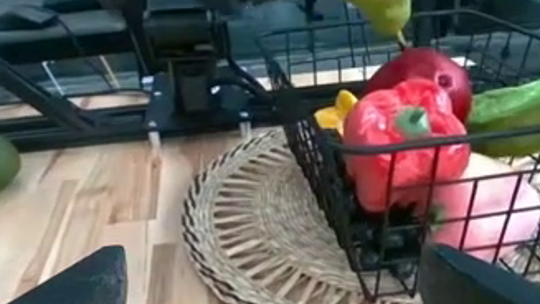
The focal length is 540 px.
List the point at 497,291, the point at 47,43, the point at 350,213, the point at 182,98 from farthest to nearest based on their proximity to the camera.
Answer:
the point at 47,43 → the point at 182,98 → the point at 350,213 → the point at 497,291

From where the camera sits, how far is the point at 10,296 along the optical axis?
0.382 metres

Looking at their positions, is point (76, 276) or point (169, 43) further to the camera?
point (169, 43)

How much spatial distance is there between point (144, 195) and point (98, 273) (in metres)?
0.433

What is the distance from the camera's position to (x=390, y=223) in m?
0.353

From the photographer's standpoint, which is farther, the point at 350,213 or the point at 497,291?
the point at 350,213

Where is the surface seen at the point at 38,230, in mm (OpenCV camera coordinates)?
(-207, 70, 460)

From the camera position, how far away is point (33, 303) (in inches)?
2.91

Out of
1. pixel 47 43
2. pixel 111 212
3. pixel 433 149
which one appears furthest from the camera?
pixel 47 43

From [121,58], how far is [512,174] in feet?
2.574

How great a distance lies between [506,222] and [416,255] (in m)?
0.060

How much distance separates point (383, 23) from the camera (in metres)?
0.399

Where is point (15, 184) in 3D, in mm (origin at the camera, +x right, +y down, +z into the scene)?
(-268, 34, 542)

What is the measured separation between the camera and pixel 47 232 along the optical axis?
0.457 meters

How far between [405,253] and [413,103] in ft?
0.342

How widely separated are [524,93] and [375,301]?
0.169 metres

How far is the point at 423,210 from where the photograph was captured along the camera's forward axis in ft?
1.114

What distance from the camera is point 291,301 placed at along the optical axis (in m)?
0.362

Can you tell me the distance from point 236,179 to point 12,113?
37.0 cm

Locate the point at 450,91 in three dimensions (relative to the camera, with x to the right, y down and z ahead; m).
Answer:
(0.122, -0.041, 0.377)

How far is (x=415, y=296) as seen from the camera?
1.179ft

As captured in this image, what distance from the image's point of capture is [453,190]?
32.7 centimetres

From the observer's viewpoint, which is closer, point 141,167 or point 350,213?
point 350,213
